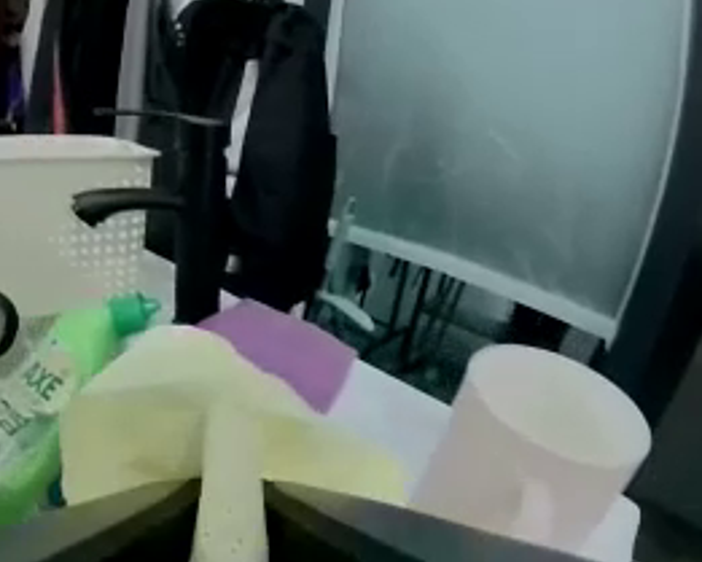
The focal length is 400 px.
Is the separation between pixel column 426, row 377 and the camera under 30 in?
Nope
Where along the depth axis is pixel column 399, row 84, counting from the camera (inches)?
41.4 in
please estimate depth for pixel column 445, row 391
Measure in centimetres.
171.0 cm
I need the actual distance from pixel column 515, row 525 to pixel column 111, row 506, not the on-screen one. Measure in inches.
5.7 in
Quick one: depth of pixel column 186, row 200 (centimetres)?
28.7 cm
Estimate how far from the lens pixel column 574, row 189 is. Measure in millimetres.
905 mm
